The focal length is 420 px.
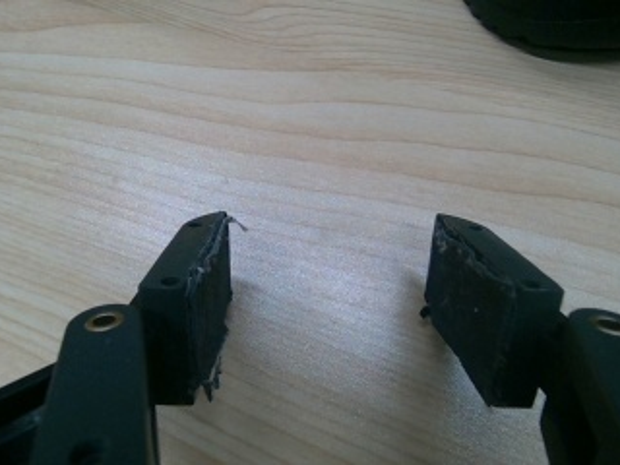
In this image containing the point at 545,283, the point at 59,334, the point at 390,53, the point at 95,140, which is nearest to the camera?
the point at 545,283

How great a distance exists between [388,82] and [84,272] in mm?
115

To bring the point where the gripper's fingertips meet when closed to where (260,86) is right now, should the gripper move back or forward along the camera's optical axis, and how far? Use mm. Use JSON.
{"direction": "forward", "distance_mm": 33}

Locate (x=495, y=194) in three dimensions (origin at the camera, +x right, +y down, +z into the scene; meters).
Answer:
(0.055, -0.011, 0.126)

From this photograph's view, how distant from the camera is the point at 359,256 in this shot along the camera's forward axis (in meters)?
0.114

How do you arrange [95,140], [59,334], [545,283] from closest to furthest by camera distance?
[545,283], [59,334], [95,140]

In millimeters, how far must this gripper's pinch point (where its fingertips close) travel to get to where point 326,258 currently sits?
1

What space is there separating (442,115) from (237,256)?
0.083m

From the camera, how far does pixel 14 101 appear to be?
138 mm

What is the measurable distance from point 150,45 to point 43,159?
59 millimetres

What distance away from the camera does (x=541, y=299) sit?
0.066m

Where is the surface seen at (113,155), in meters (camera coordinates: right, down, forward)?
(-0.061, -0.024, 0.128)

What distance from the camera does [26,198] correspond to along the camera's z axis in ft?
0.391

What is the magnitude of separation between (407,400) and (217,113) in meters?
0.103

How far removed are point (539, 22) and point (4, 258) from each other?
0.189m

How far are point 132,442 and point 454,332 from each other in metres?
0.062

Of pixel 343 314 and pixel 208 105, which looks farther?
pixel 208 105

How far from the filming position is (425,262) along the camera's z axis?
0.114 meters

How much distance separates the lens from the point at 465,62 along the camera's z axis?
0.509ft

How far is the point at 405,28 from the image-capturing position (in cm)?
16.4

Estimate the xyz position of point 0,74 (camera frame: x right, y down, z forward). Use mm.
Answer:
(-110, -56, 144)

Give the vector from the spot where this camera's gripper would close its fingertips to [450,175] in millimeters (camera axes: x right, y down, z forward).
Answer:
(38, -24, 17)

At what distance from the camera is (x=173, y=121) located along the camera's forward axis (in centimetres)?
13.6

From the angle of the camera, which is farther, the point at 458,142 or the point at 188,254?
the point at 458,142

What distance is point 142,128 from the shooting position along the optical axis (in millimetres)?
134

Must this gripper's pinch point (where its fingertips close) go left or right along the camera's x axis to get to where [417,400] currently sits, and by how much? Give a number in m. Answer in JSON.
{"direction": "right", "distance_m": 0.020}
